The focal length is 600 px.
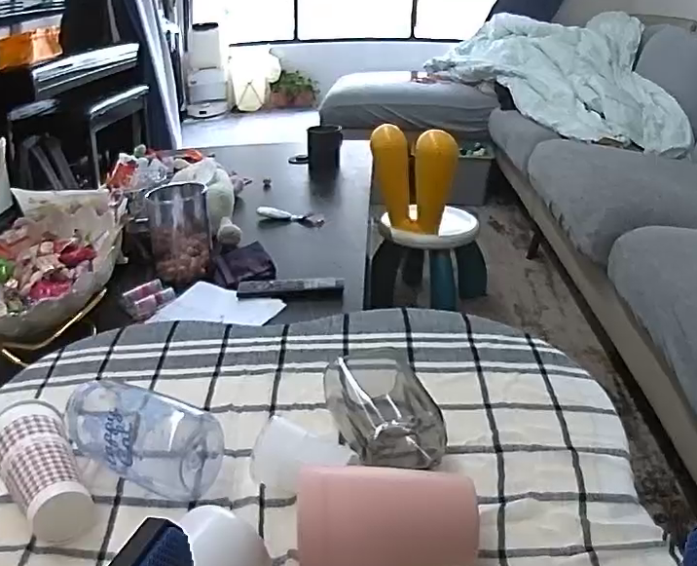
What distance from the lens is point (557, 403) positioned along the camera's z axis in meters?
0.487

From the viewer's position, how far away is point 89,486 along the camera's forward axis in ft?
1.382

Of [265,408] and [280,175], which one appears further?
[280,175]

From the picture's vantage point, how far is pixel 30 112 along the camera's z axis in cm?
221.3

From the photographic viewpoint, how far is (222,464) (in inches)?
17.41

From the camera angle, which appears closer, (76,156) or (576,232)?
(576,232)

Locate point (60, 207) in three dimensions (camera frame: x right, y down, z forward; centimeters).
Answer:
(-47.0, -13.1, 89.5)

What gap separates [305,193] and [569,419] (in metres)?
0.956

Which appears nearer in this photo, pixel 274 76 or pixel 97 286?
pixel 97 286

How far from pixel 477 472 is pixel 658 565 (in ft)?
0.496

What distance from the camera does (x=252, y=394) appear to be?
0.521m

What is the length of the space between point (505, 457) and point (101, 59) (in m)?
2.919

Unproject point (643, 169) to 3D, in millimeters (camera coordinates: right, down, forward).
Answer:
(775, -323, 1448)

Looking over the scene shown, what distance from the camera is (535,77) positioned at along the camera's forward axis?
220.4 cm

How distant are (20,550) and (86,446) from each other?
0.096 metres

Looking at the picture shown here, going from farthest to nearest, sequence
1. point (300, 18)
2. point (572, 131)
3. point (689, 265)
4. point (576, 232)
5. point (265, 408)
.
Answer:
point (300, 18) > point (572, 131) > point (576, 232) > point (689, 265) > point (265, 408)

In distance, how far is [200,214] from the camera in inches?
36.03

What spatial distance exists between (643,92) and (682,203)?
93.7cm

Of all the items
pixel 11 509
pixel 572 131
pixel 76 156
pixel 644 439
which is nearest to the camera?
pixel 11 509

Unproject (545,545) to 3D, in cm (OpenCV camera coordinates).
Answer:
(12.8, 17.3, 35.5)

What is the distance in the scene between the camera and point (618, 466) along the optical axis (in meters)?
0.414

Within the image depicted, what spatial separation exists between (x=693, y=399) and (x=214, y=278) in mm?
766

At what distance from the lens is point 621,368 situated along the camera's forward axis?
1.338 meters
